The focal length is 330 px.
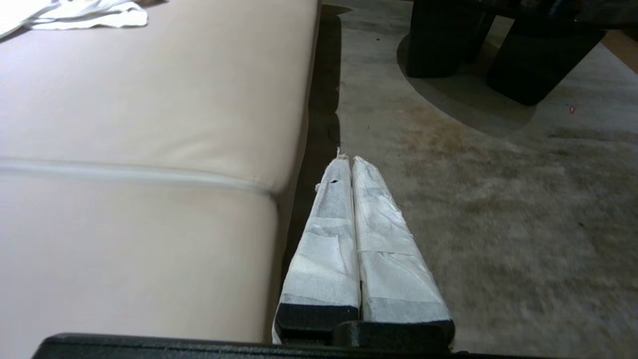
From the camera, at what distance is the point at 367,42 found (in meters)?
1.566

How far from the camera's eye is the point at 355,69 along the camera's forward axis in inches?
54.84

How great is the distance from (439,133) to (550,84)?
52.2 centimetres

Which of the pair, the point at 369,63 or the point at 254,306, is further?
the point at 369,63

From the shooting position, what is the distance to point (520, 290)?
804 millimetres

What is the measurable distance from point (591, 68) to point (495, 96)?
71.9 cm

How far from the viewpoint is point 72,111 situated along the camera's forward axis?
455mm

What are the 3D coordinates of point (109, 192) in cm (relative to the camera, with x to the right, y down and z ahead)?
(-24.0, 0.9, 36.8)

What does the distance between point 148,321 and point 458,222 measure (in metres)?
0.847

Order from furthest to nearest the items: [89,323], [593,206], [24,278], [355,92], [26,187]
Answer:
[355,92], [593,206], [26,187], [24,278], [89,323]

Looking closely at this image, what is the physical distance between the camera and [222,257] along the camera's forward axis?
0.328m

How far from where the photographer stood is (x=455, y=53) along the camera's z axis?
4.353 feet

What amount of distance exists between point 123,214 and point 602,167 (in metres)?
1.430

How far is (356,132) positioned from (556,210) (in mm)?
668

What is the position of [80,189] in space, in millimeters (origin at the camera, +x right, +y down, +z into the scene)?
(-273, 4, 369)

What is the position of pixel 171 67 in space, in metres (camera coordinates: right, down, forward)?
(-0.246, -0.197, 0.540)

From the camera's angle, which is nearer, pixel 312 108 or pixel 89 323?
pixel 89 323

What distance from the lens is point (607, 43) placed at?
5.957 feet

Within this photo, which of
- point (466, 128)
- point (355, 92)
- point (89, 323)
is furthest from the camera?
point (355, 92)

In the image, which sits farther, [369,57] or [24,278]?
[369,57]

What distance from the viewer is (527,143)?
1.167 m

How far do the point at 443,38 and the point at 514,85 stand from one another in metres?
0.369

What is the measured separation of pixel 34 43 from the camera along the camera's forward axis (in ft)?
1.831
